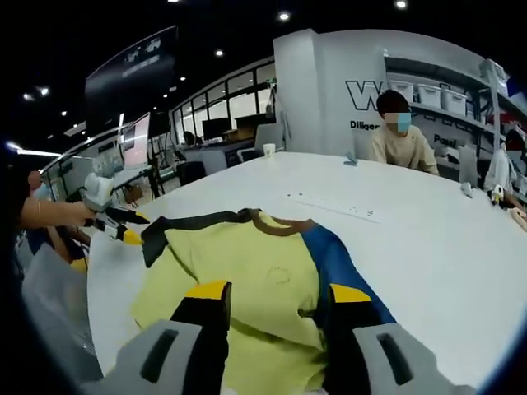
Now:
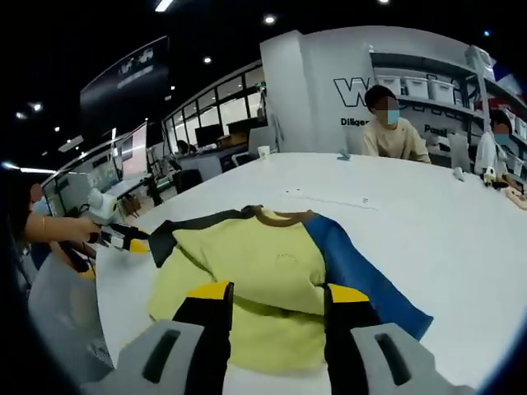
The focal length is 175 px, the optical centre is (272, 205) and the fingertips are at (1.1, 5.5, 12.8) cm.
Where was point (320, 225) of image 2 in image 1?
[320, 238]
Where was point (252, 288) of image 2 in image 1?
[238, 304]
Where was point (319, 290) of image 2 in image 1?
[307, 320]
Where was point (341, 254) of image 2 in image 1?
[338, 273]
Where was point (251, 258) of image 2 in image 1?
[242, 269]
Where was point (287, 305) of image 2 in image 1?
[273, 330]
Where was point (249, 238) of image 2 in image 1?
[242, 245]
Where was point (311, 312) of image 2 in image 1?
[297, 341]
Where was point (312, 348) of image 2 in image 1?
[296, 377]
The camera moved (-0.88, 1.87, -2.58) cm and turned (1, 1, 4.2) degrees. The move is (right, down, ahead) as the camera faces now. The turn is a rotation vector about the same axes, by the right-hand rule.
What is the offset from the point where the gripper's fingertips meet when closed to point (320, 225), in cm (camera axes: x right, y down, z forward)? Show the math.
In image 1: (320, 238)
Lens distortion: small
Without the rotation = (320, 238) rotated by (-1, -1, -4.2) degrees = (319, 238)
Disparity in y = 238 − 225 = 13 px
Pixels from centre = 238 − 205 = 33 px
Depth = (focal length × move down − pixels from centre × move ahead) / disparity = (175 × 1.87 − 33 × (-2.58)) / 13 = (327.25 − (-85.14)) / 13 = 412.39 / 13 = 31.7 cm
Right of the camera ≈ 9.1 cm
Down from the camera ≈ 3.8 cm
From the fingertips = (right, down, depth) − fingertips = (9.1, 3.8, 31.7) − (1.1, 5.5, 12.8) = (8.0, -1.7, 18.9) cm
Between the fingers? no
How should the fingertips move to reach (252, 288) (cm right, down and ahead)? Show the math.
In image 1: (238, 304)
Lens distortion: too large to triangulate
Estimated depth ≈ 18.2 cm
Right of the camera ≈ -2.3 cm
Down from the camera ≈ 9.4 cm
From the fingertips = (right, down, depth) − fingertips = (-2.3, 9.4, 18.2) − (1.1, 5.5, 12.8) = (-3.4, 3.9, 5.4) cm
Between the fingers? no
